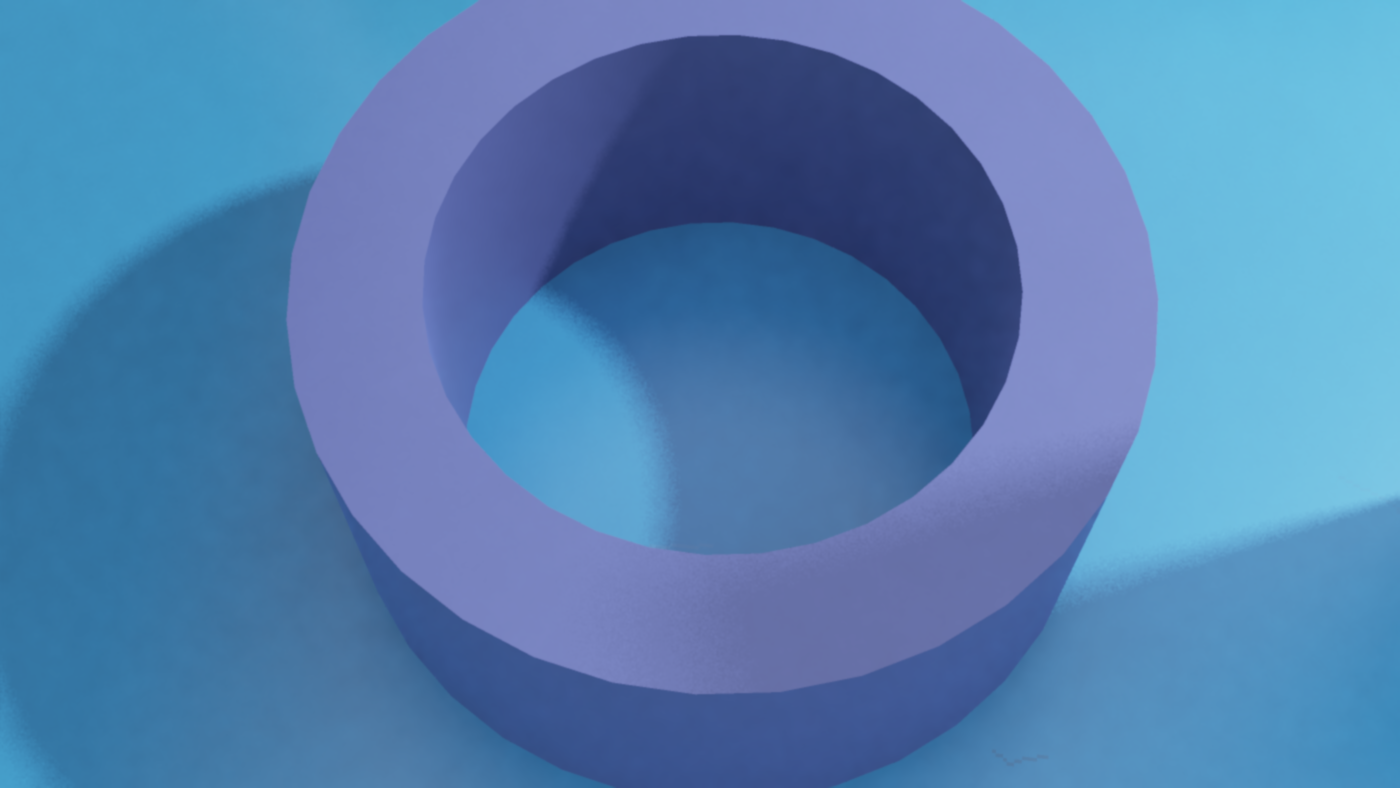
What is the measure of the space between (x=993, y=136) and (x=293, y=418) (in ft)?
0.369

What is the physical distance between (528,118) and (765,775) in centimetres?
9.3

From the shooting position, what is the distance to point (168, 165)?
0.990ft

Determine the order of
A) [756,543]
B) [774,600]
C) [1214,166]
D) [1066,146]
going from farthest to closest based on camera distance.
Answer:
[1214,166] → [756,543] → [1066,146] → [774,600]

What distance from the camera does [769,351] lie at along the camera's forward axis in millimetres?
286

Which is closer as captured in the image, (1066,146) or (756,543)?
(1066,146)

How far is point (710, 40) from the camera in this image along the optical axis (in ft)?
0.836

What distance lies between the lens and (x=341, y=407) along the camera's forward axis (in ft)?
0.750

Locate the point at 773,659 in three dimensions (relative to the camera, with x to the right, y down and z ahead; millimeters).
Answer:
(8, 30, 214)

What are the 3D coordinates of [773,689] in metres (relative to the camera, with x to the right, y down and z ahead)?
(0.008, 0.034, 0.212)

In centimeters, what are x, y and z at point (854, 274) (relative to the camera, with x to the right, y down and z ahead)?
(2.4, -1.9, 29.3)

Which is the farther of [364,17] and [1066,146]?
[364,17]

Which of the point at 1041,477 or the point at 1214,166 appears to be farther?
the point at 1214,166

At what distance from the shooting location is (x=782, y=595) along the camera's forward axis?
21.8 cm

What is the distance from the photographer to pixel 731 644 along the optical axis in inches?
8.46

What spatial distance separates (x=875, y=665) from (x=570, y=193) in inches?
3.77

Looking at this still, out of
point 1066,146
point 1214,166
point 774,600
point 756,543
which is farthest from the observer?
point 1214,166

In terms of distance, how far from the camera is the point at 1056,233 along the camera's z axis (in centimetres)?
24.0

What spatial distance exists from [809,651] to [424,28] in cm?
14.7

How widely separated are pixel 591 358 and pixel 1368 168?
0.129m

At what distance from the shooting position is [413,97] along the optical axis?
0.249 m

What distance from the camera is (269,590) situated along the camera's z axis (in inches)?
10.59

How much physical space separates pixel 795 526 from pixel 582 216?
57 millimetres
